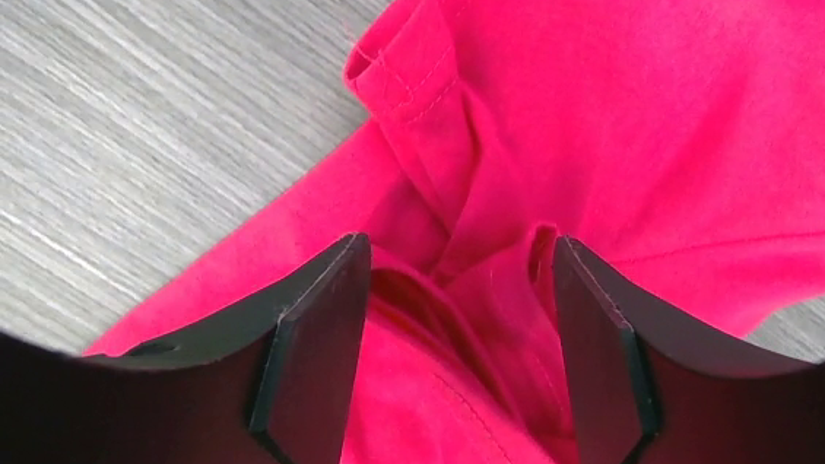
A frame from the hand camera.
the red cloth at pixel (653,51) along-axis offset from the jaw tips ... 64 mm
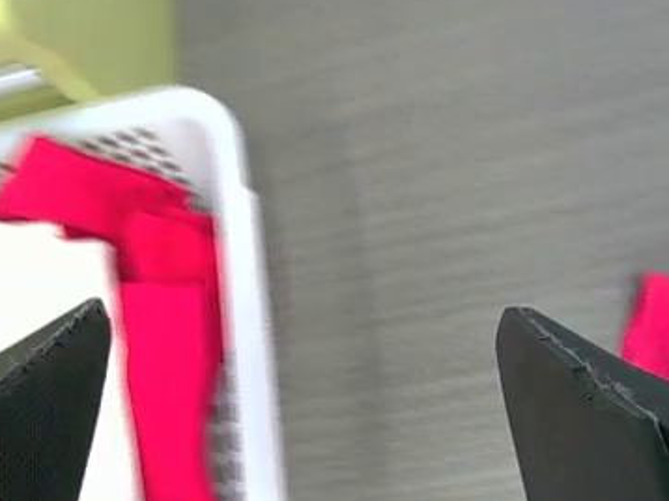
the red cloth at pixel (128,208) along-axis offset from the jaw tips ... 181 mm
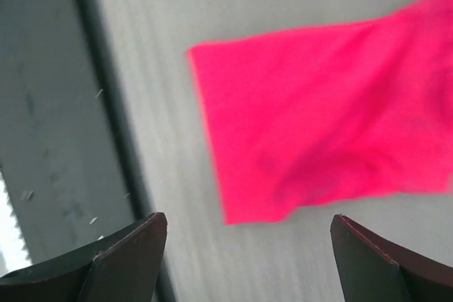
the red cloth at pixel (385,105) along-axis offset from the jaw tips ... 120 mm
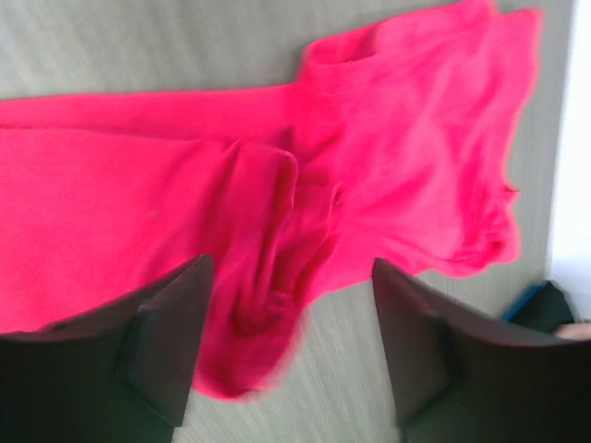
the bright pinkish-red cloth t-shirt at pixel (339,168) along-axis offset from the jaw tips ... 77 mm
